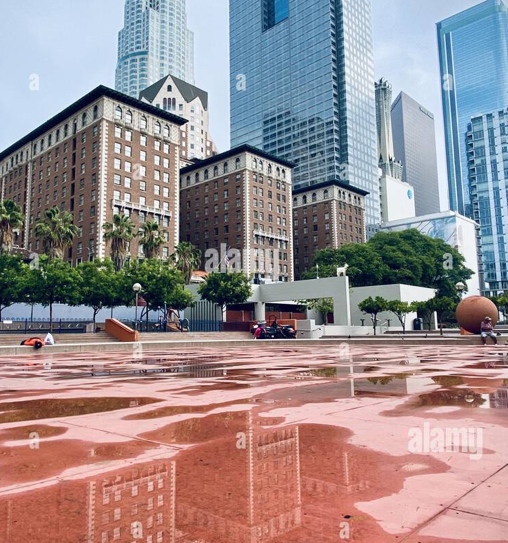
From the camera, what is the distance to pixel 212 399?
7861mm

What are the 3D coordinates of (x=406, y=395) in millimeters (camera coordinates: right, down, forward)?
(2777, 2292, 8307)

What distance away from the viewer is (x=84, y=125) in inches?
2753

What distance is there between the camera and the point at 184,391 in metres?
8.88

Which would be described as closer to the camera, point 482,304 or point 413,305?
point 482,304

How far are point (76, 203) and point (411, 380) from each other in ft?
220

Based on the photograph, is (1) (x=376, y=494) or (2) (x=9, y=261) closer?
(1) (x=376, y=494)

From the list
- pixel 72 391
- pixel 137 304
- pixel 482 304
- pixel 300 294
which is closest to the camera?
pixel 72 391

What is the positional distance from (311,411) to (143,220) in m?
66.5

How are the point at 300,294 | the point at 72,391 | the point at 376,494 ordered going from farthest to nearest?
1. the point at 300,294
2. the point at 72,391
3. the point at 376,494

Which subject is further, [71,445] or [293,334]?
[293,334]

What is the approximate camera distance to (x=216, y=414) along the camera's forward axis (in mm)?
6420

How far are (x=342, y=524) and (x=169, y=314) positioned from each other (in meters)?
53.0

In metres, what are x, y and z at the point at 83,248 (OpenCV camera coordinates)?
(-24.83, -3.21, 65.66)

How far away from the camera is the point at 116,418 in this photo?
6.11m

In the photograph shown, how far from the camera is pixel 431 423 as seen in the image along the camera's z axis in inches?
228

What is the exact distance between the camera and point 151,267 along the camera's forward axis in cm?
4659

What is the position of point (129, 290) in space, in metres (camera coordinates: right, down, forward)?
(-12.66, 2.01, 45.75)

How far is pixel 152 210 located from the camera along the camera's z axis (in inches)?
2842

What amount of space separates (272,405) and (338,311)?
48.4m

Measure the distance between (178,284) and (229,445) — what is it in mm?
43825

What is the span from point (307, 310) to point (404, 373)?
44.0 meters

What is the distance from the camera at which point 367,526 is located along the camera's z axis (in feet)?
9.08
